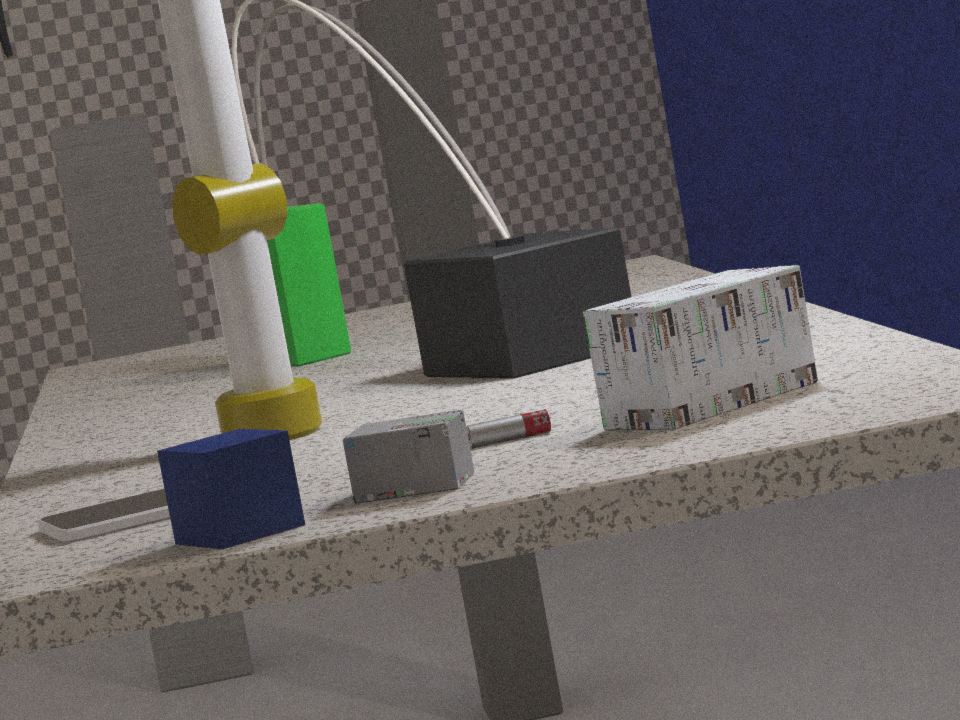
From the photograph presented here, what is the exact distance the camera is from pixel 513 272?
6.185 ft

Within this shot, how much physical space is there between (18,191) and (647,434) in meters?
3.893

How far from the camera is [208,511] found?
1.408 metres

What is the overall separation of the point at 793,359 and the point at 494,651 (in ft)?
7.218

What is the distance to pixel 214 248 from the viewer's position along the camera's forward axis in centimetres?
176.5

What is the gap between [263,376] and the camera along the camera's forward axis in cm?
178.2

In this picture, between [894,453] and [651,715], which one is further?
[651,715]

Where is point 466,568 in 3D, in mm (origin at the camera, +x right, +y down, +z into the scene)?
(-19, 294, 3737)

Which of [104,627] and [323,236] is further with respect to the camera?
[323,236]

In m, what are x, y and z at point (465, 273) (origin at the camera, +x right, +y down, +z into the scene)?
(-0.010, -0.062, 1.910)

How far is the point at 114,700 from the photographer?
4379mm

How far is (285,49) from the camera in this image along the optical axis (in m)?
5.636

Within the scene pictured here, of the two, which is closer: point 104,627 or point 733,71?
point 104,627

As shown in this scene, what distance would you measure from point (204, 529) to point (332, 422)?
419 mm

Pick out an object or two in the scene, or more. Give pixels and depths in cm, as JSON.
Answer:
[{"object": "battery", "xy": [508, 428], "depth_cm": 159.5}, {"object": "cube", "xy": [231, 488], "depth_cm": 140.7}]

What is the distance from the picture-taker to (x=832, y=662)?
149.36 inches

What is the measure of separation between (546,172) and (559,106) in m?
0.157

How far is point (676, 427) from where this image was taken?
5.025 ft
